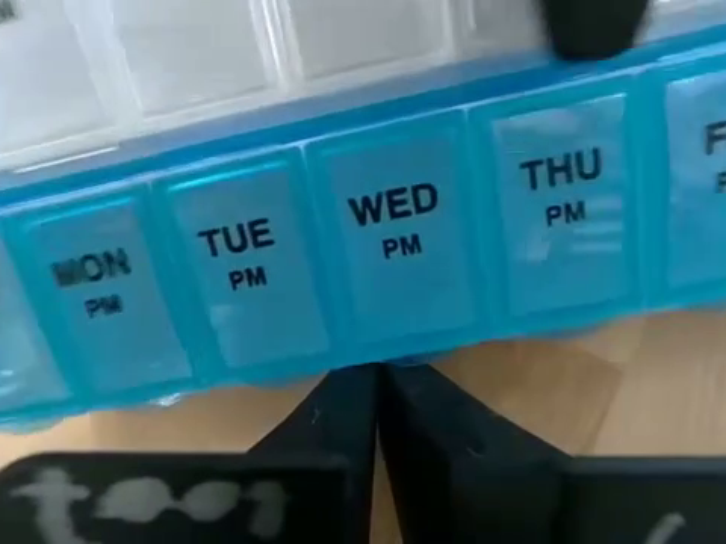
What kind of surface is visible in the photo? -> A light wood-look surface
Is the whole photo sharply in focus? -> No, the image is somewhat soft, and the lettering on some parts is blurry.
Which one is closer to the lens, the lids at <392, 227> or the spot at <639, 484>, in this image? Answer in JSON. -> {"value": "spot at <639, 484>"}
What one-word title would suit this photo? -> Pillbox
